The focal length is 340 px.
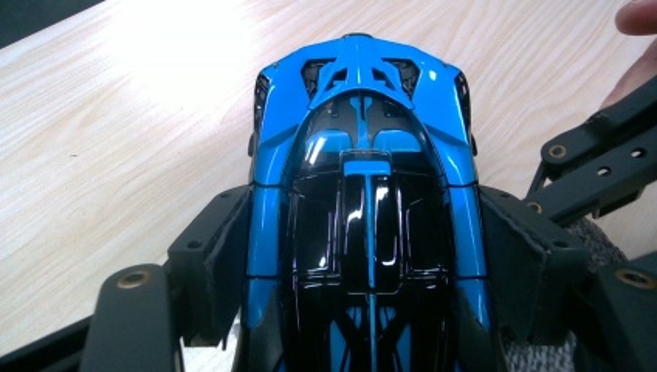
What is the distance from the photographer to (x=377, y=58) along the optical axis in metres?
0.10

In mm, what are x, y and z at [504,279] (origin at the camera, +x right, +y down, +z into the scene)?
(40, 21, 75)

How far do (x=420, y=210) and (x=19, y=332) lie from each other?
0.22 meters

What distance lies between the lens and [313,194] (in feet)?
0.28

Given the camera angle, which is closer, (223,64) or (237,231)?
(237,231)

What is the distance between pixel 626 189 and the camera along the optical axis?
10.5cm

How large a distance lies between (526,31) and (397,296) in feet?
1.03

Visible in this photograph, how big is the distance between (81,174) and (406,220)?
224mm

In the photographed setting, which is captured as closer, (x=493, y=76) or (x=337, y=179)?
(x=337, y=179)

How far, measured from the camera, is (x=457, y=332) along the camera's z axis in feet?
0.25

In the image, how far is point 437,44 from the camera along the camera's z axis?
0.924 ft

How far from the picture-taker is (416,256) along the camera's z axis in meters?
0.08

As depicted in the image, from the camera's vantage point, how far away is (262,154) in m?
0.09

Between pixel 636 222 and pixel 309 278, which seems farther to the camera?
pixel 636 222

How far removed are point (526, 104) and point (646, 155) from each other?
17.3 cm

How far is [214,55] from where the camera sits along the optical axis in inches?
10.54

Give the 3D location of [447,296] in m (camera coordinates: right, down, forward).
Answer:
(0.028, 0.026, 0.078)

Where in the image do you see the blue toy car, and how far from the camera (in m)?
[361,192], 0.081 m
